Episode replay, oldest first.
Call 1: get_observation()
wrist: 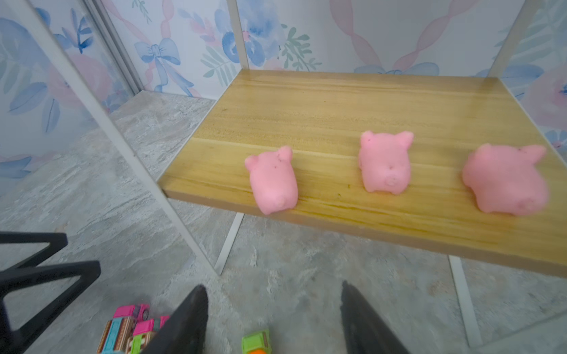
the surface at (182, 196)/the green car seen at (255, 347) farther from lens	The green car seen at (255, 347)
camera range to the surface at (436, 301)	0.267 meters
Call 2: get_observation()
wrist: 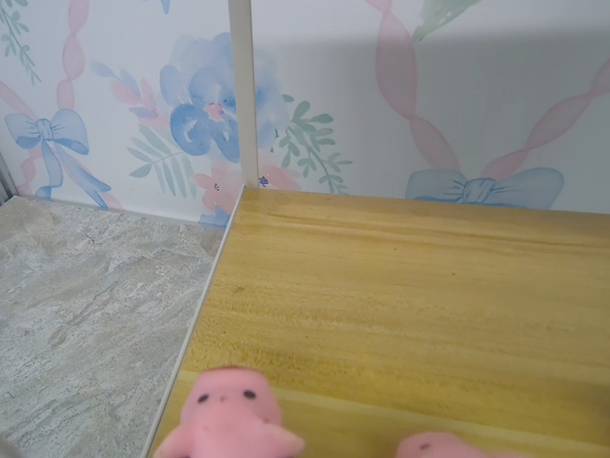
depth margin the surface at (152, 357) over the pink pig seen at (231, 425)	0.240 meters
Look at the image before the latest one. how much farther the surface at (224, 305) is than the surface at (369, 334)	0.204 meters
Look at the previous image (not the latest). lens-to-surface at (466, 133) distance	0.194 meters
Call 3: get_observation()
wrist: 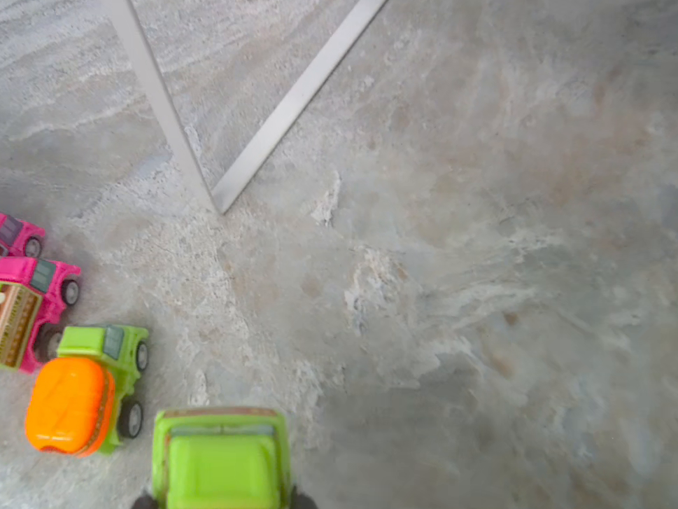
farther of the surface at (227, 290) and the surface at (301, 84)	The surface at (301, 84)
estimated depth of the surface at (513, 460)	0.171 meters
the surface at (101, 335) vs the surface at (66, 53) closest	The surface at (101, 335)
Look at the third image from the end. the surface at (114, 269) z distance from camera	0.309 meters
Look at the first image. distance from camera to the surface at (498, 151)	0.142 meters
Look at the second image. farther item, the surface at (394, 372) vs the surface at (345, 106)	The surface at (345, 106)
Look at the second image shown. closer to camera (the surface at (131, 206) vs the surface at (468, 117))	The surface at (468, 117)
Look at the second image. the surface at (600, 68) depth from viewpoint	0.373 meters
